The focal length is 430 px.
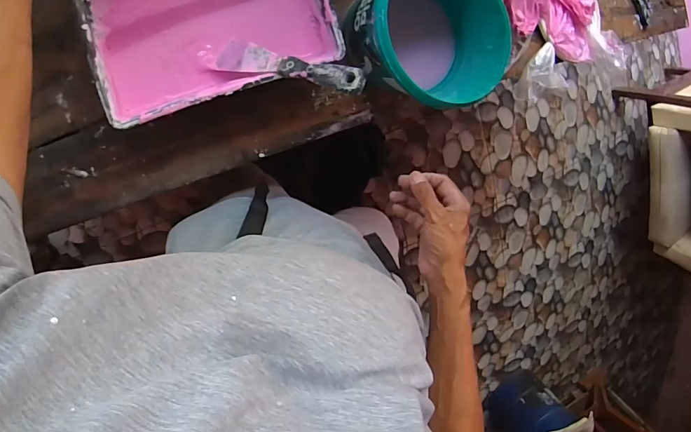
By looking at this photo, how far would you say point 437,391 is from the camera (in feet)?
1.432

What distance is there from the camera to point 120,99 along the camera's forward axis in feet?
1.492

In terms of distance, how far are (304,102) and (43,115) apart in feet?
1.153

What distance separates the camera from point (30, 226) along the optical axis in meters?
0.477

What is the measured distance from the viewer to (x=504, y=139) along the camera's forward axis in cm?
150.1

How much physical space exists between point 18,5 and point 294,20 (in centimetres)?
32.5

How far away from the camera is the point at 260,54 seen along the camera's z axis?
0.461 meters

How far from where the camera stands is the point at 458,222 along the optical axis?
1.486ft

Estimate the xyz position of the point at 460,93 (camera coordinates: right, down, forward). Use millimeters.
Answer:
(140, -137, 480)

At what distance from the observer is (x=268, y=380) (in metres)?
0.254

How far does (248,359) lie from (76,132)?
0.412 meters

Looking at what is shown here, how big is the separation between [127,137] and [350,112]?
0.978ft

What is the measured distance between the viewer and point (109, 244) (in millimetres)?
1210

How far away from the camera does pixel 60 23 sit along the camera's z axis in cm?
40.0

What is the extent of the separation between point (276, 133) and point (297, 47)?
11.7 cm

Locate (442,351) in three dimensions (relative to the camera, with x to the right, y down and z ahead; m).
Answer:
(0.109, 0.141, 0.439)

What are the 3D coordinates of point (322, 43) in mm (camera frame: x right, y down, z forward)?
(-21, -213, 507)
